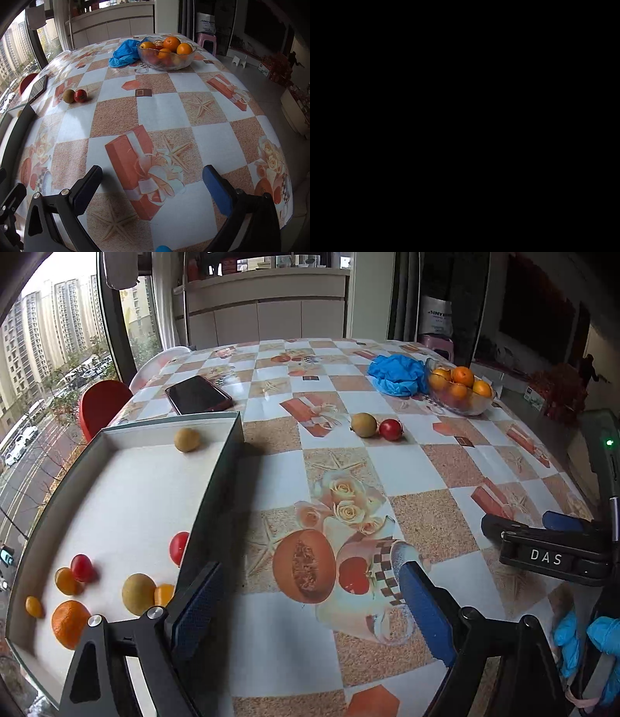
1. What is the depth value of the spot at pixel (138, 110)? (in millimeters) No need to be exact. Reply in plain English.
The spot at pixel (138, 110) is at a depth of 159 mm.
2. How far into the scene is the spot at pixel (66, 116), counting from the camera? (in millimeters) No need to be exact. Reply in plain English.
The spot at pixel (66, 116) appears at a camera distance of 159 mm.
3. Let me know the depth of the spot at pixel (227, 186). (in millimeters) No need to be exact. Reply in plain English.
The photo places the spot at pixel (227, 186) at a depth of 68 mm.
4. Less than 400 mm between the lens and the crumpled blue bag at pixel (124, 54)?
yes
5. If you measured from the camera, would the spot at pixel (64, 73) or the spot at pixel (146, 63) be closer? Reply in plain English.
In the comparison between the spot at pixel (64, 73) and the spot at pixel (146, 63), the closer to the camera is the spot at pixel (146, 63).
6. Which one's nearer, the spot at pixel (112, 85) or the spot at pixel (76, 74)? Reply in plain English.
When the spot at pixel (112, 85) and the spot at pixel (76, 74) are compared by distance to the camera, the closer is the spot at pixel (112, 85).
